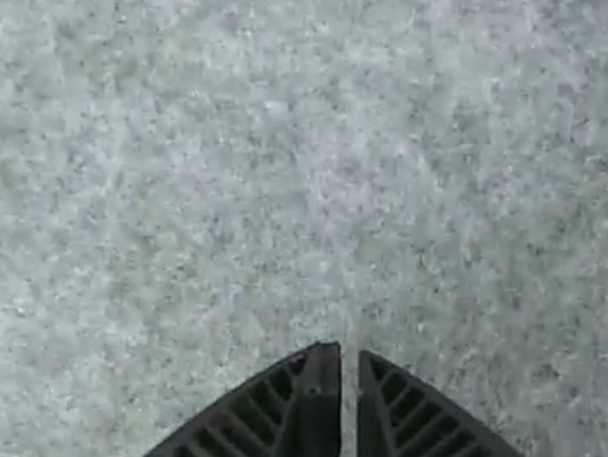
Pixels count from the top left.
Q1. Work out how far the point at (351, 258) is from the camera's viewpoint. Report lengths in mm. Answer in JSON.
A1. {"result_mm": 146}

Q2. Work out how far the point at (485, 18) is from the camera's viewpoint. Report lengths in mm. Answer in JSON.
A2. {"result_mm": 152}

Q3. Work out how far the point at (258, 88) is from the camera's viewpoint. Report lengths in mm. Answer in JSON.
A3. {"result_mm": 154}

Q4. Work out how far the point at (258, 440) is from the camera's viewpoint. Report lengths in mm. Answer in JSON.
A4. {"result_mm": 107}

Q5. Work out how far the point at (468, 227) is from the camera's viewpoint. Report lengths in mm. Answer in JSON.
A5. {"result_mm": 145}

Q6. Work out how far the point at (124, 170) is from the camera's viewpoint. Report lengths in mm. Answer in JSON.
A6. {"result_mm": 154}

